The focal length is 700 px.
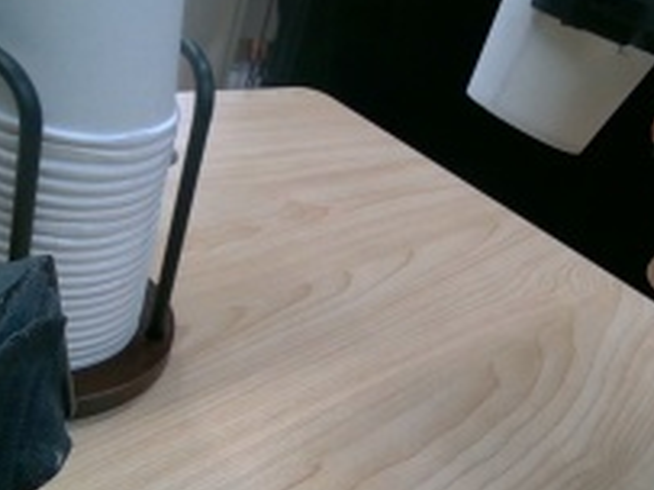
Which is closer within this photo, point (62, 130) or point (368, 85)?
point (62, 130)

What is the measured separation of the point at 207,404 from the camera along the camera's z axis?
0.950 feet

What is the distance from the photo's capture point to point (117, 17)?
0.209 m

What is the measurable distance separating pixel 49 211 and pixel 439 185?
391 mm

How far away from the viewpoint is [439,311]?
40.5 centimetres

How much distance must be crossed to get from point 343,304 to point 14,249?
196mm

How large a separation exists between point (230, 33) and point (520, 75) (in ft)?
5.811

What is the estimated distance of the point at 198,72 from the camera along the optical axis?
25.3cm

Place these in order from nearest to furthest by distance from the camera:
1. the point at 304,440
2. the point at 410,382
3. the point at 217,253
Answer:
the point at 304,440 → the point at 410,382 → the point at 217,253

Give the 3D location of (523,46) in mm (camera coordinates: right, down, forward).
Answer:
(72, -73, 258)

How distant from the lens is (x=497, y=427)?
1.086 feet

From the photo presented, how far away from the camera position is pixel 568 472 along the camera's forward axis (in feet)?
1.041

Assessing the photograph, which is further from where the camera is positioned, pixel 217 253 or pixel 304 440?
pixel 217 253

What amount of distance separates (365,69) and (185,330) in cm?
121.5

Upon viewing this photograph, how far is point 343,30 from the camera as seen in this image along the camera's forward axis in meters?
1.498

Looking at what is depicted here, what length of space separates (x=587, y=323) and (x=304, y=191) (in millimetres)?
208

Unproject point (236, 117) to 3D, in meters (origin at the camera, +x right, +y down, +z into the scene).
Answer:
(-0.072, -0.102, 0.567)

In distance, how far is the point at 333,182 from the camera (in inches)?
20.35

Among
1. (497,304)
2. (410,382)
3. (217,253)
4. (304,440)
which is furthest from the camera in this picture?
(497,304)

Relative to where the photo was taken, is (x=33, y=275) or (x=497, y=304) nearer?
(x=33, y=275)

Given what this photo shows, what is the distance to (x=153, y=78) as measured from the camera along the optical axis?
229mm

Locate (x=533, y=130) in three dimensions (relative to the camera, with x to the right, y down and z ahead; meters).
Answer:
(0.079, -0.044, 0.268)

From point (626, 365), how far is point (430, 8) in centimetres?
100.8
